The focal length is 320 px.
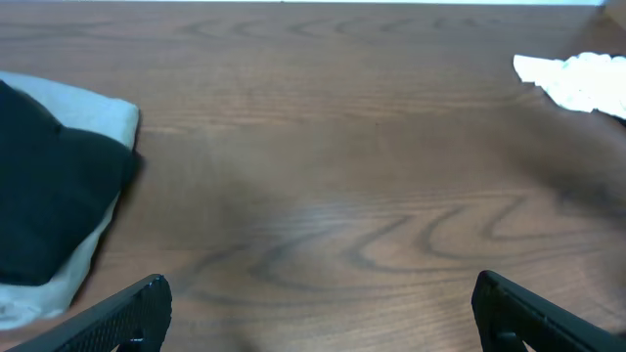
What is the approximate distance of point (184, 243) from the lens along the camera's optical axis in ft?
1.213

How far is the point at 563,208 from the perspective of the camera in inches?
18.54

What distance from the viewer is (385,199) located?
17.29 inches

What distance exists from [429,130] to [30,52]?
655mm

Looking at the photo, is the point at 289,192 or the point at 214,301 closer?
the point at 214,301

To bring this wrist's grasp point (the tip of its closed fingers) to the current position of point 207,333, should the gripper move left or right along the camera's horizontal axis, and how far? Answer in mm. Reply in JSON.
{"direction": "left", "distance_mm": 109}

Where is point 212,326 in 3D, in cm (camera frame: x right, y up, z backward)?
(-10.7, -15.6, -32.8)

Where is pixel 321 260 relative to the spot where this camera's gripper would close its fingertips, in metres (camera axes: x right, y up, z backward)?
(0.008, -0.067, -0.285)

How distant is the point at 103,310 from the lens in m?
0.070

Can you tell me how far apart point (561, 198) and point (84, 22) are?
2.782 ft

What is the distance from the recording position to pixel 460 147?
51.1 centimetres

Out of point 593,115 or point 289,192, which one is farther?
point 593,115

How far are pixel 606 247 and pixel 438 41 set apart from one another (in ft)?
1.554

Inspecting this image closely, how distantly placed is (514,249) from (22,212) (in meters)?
0.546

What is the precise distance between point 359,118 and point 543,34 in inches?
22.76

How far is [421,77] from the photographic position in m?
0.597

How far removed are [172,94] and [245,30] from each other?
0.208 metres

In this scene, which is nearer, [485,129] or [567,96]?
[485,129]

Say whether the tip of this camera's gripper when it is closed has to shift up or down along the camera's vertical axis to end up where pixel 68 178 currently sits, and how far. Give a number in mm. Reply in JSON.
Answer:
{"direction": "up", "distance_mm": 32}

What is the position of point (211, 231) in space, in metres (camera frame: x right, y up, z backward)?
(-0.125, -0.066, -0.382)

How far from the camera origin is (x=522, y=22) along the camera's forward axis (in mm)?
767

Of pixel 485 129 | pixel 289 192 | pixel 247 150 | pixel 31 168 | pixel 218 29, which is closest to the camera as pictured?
pixel 31 168

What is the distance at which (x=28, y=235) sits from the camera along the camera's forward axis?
26.6 centimetres

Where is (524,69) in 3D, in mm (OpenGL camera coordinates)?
(429, 218, -645)

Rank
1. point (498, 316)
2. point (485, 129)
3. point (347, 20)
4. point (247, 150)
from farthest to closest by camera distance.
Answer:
1. point (347, 20)
2. point (485, 129)
3. point (247, 150)
4. point (498, 316)

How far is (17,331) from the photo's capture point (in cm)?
30.2

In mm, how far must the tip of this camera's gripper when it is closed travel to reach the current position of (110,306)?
52
